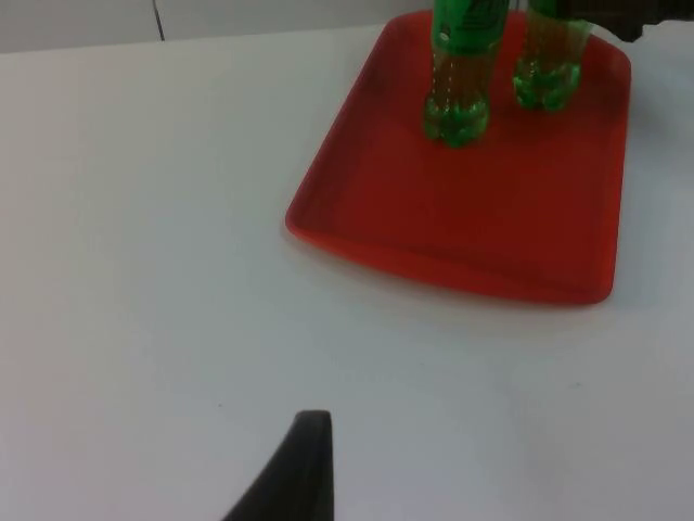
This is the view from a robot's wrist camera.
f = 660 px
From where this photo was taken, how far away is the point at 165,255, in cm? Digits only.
52.6
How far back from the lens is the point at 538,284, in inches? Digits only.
19.2
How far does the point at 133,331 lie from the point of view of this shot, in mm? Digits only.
480
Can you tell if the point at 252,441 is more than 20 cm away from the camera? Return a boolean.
true
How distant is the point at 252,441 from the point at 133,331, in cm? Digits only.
12.5
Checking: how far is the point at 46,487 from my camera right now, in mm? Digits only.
407
